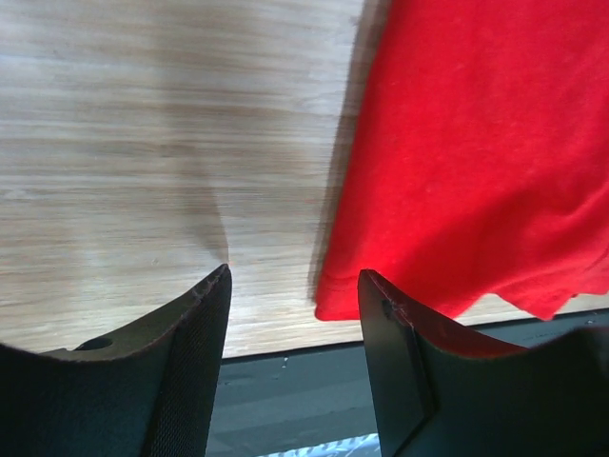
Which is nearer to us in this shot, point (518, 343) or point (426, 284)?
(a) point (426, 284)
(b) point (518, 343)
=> a
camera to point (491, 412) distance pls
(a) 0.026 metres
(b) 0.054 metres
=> b
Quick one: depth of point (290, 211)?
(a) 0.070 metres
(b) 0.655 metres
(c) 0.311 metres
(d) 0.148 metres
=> d
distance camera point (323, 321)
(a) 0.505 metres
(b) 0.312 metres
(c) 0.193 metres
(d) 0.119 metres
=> c
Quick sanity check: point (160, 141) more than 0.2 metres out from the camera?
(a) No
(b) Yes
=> a
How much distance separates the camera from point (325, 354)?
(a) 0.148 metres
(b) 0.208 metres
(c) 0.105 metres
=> b
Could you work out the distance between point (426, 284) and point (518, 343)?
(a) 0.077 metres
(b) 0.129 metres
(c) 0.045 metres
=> b
